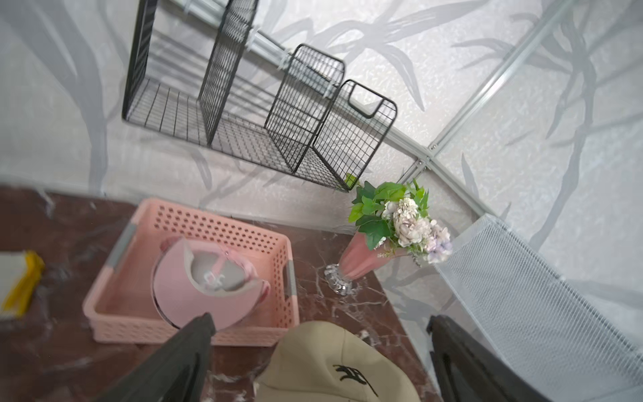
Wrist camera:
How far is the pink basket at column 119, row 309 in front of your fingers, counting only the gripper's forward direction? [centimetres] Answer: 17.3 cm.
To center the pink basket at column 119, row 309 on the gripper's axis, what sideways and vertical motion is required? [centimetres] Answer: 30.5 cm to the left, then 20.4 cm down.
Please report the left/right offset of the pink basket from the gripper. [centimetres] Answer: 30.5 cm to the left.
